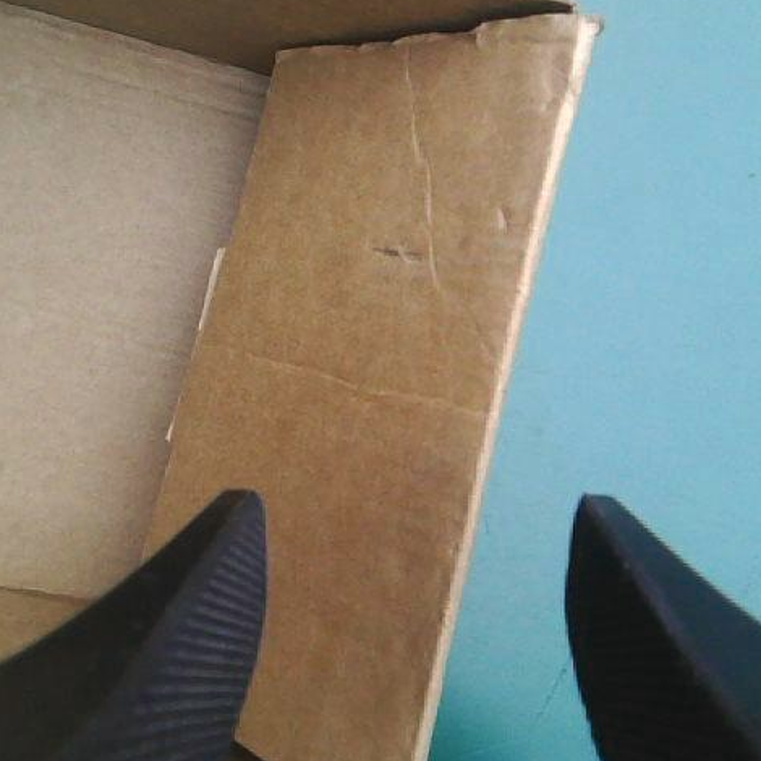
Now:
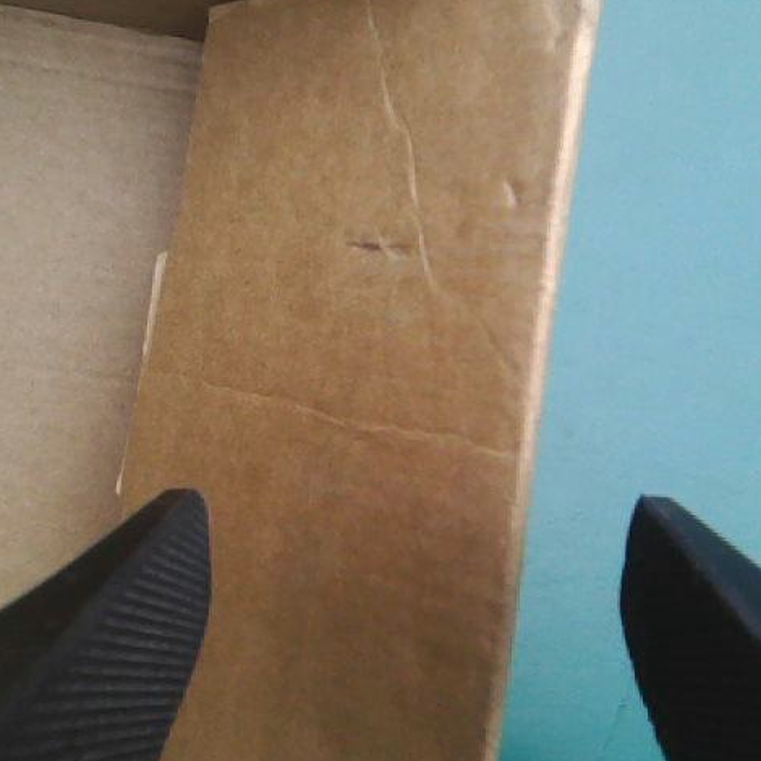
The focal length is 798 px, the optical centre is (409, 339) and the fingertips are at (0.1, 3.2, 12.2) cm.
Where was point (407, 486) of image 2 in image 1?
[402, 436]
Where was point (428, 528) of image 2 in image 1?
[415, 467]
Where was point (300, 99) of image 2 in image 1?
[345, 132]
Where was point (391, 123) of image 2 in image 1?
[415, 157]
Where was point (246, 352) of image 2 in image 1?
[284, 330]
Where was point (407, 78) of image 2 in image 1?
[431, 123]
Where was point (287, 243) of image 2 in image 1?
[324, 246]
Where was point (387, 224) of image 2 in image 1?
[406, 236]
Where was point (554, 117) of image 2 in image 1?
[540, 162]
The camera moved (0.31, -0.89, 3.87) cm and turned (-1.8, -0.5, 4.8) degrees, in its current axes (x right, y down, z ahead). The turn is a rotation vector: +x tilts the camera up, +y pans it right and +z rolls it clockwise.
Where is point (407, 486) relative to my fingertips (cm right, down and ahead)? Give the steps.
Same point in image 1: (402, 436)
Lens distortion: small
Corrected for the turn = (402, 436) rotated by (1.8, 0.5, -4.8) degrees = (416, 411)
Disparity in y = 411 - 486 = -75 px
Pixels from centre = 411 - 339 = 72 px
Depth = (focal length × move down - pixels from centre × move ahead) / disparity = (798 × (-0.89) - 72 × 3.87) / (-75) = (-710.22 - 278.64) / (-75) = -988.86 / (-75) = 13.2 cm
Right of the camera = (x - centre x) × depth / focal length = (407 - 409) × 13.2 / 798 = 0.0 cm
Down from the camera = (y - centre y) × depth / focal length = (486 - 339) × 13.2 / 798 = 2.4 cm
From the fingertips = (right, down, depth) - fingertips = (0.0, 2.4, 13.2) - (0.1, 3.2, 12.2) = (-0.1, -0.8, 1.0) cm
Between the fingers? maybe
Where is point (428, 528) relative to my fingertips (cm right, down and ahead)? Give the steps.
Same point in image 1: (415, 467)
Lens distortion: small
Corrected for the turn = (415, 467) rotated by (1.8, 0.5, -4.8) degrees = (432, 440)
Disparity in y = 440 - 528 = -88 px
Pixels from centre = 440 - 339 = 101 px
Depth = (focal length × move down - pixels from centre × move ahead) / disparity = (798 × (-0.89) - 101 × 3.87) / (-88) = (-710.22 - 390.87) / (-88) = -1101.09 / (-88) = 12.5 cm
Right of the camera = (x - centre x) × depth / focal length = (428 - 409) × 12.5 / 798 = 0.3 cm
Down from the camera = (y - centre y) × depth / focal length = (528 - 339) × 12.5 / 798 = 3.0 cm
From the fingertips = (right, down, depth) - fingertips = (0.3, 3.0, 12.5) - (0.1, 3.2, 12.2) = (0.2, -0.2, 0.3) cm
Between the fingers? yes
